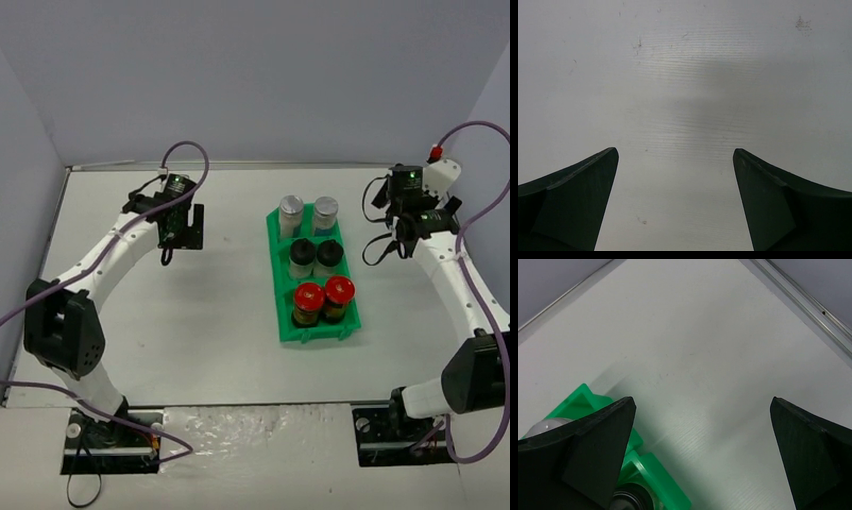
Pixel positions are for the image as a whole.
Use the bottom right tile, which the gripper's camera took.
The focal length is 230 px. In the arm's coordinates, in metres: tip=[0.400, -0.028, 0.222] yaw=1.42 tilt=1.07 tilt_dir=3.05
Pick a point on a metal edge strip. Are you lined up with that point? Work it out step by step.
Metal edge strip: pixel (818, 307)
Spot straight below the gripper: (719, 411)
Error right in the picture ≈ 0.186 m
Error up in the picture ≈ 0.188 m
Picture right, in the arm's axes = (cos(yaw), sin(yaw)) = (cos(1.42), sin(1.42)) = (0.150, 0.989)
Picture up, in the arm's axes = (-sin(yaw), cos(yaw)) = (-0.989, 0.150)
Move = error right × picture right + error up × picture up = 0.186 × (0.150, 0.989) + 0.188 × (-0.989, 0.150) = (-0.158, 0.212) m
Goal = tip + move = (0.400, -0.028) + (-0.158, 0.212) = (0.242, 0.184) m
Distance to move = √((-0.158)² + 0.212²) = 0.264 m
Lined up (within 0.02 m)? 0.264 ≥ 0.02, so no
